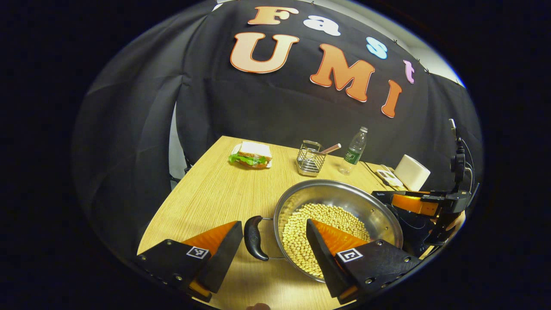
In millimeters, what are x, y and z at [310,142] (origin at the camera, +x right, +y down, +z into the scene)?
(130, -64, 493)

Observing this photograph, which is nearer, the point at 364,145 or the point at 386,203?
the point at 386,203

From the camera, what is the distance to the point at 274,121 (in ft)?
2.315

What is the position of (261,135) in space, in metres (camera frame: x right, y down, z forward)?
(-0.072, -0.139, 0.747)

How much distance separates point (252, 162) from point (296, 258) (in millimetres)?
311

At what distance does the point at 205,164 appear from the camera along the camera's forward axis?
15.12 inches

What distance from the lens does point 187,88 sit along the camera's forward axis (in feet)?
1.659

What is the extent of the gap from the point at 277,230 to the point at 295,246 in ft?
0.237

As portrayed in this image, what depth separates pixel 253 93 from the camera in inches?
24.56

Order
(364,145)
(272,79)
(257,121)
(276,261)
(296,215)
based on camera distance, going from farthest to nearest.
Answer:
(257,121) → (272,79) → (364,145) → (296,215) → (276,261)

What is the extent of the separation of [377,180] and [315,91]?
599mm

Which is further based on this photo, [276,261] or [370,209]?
[370,209]

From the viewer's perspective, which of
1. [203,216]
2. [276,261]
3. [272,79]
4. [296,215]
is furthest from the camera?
[272,79]

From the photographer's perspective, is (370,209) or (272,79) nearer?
(370,209)

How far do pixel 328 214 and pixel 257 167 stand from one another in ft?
0.836

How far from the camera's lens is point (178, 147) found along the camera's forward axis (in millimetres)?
655

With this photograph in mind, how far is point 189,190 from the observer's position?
0.277m

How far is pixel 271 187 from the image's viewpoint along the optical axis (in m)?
0.372

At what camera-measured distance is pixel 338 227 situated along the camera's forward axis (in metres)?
0.247

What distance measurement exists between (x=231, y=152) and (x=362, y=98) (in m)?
0.767

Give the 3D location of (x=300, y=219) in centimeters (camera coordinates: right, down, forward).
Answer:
(5.4, 14.8, 26.3)

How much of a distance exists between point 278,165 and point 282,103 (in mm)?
388

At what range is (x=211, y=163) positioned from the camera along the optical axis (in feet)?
1.303
